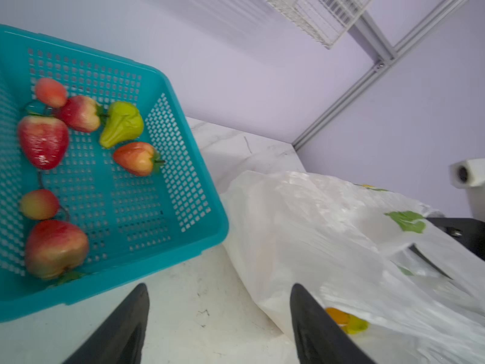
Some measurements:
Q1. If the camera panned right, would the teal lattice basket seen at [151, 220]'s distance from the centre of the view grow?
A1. yes

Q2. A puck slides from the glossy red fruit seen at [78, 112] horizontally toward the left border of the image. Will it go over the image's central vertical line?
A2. no

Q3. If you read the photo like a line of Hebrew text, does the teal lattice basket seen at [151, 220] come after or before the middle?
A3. after

